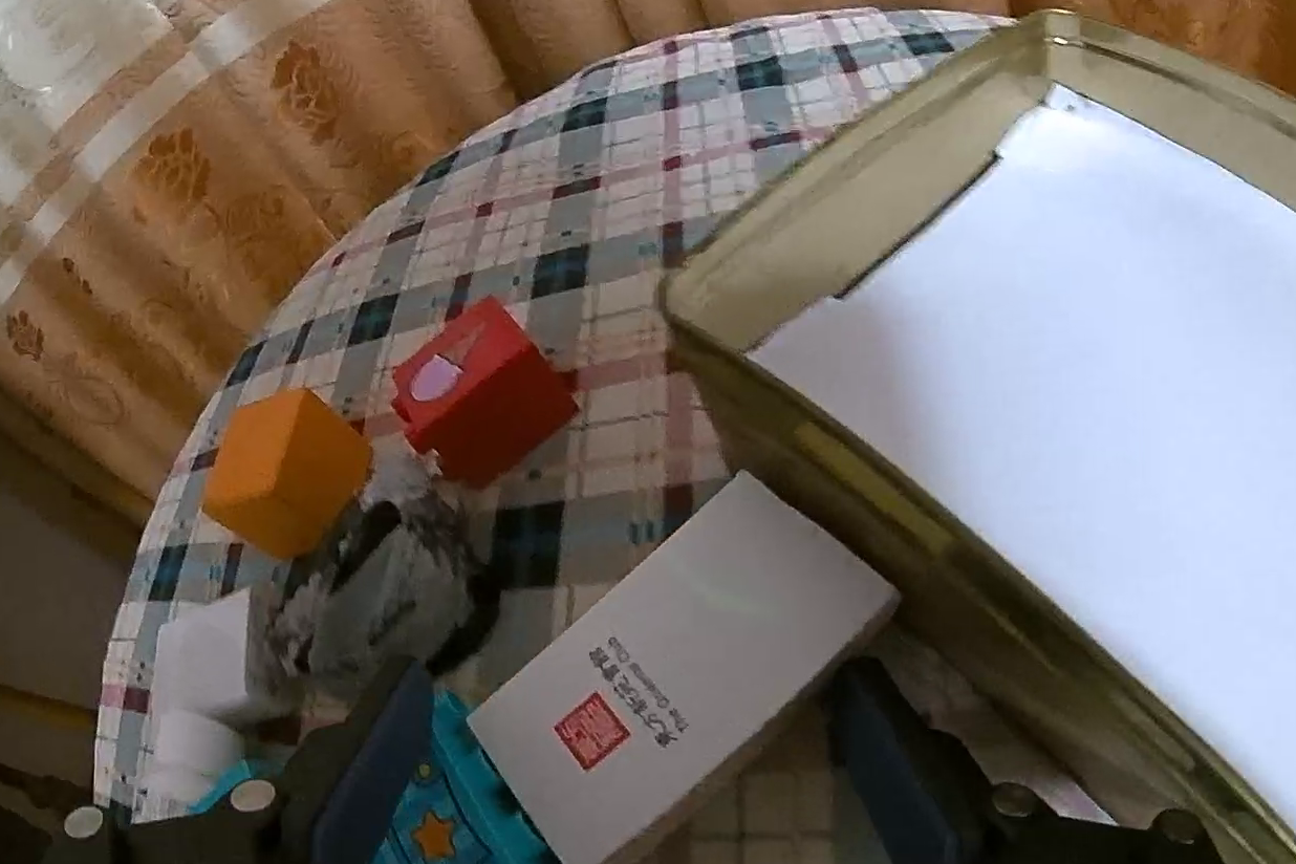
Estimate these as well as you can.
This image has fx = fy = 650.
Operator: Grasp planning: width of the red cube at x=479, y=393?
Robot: 4.2 cm
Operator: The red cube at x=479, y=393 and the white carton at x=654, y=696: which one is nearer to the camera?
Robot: the white carton
